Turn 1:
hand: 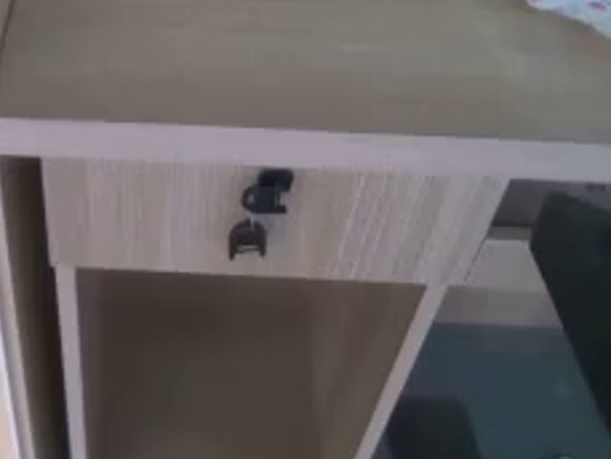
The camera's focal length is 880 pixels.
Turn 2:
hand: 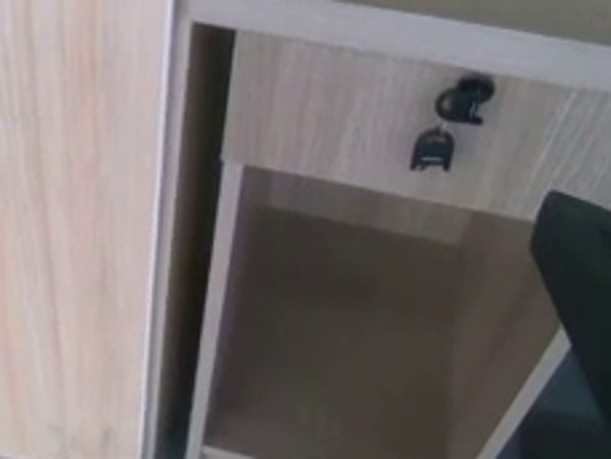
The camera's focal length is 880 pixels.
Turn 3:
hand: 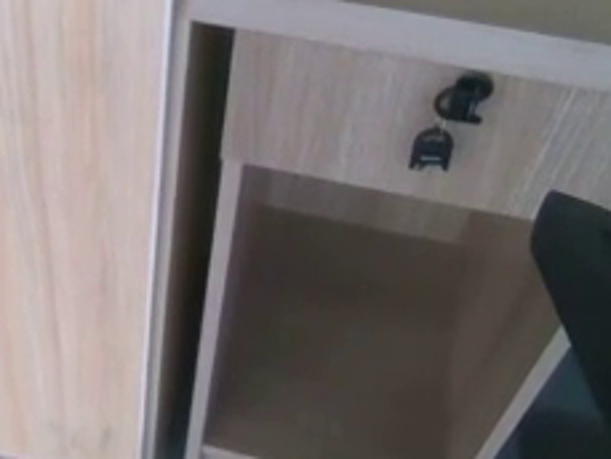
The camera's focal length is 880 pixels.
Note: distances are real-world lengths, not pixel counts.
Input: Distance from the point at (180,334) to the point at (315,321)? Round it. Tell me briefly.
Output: About 0.28 m.
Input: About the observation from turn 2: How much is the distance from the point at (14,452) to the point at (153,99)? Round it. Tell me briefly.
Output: About 0.51 m, straight-line.
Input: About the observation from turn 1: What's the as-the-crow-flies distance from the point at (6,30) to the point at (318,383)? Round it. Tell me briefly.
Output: About 0.60 m, straight-line.
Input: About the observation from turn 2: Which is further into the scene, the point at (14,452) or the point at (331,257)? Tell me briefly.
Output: I think the point at (331,257).
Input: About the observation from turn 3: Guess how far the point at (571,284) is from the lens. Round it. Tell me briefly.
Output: I'd say 0.13 m.
